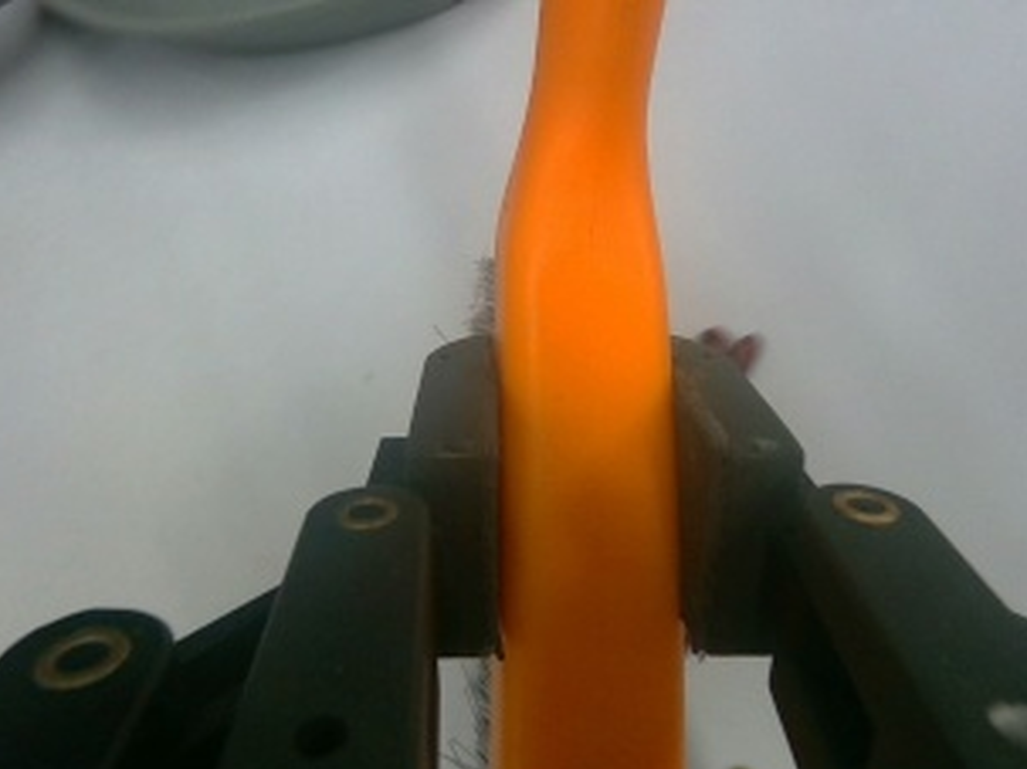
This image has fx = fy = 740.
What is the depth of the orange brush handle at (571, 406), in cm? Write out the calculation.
Actual span ~ 1.8 cm
Opposite edges: (503, 406), (669, 406)
Apparent span = 669 - 503 = 166 px
Distance from the camera = focal length * actual span / apparent span = 740 * 1.8 / 166 = 8.0 cm
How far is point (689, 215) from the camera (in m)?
0.209
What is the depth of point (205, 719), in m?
0.063
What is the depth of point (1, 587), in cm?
20.3
